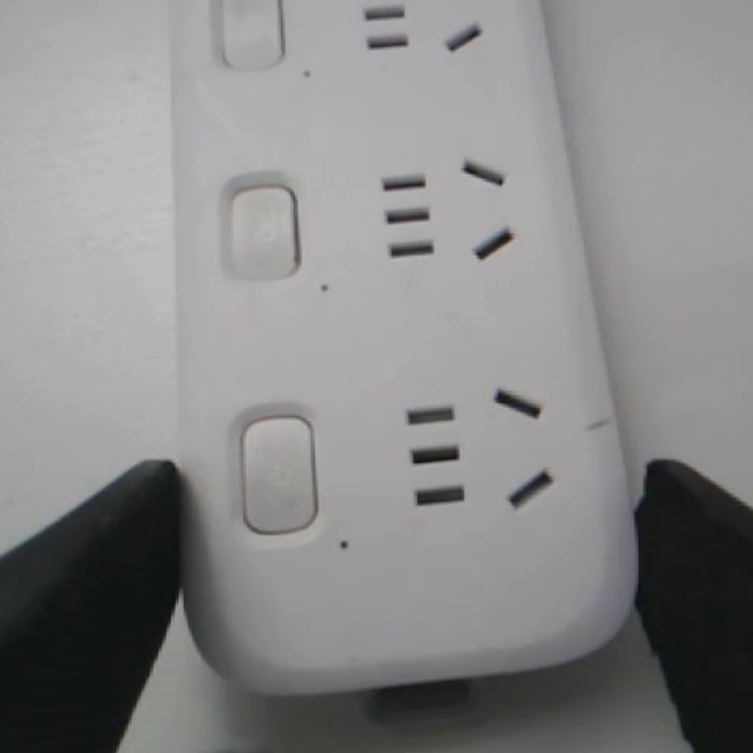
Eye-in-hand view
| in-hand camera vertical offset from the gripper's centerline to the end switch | up 14 millimetres |
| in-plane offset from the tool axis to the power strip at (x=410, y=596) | left 1 millimetre; down 1 millimetre |
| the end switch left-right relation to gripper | left |
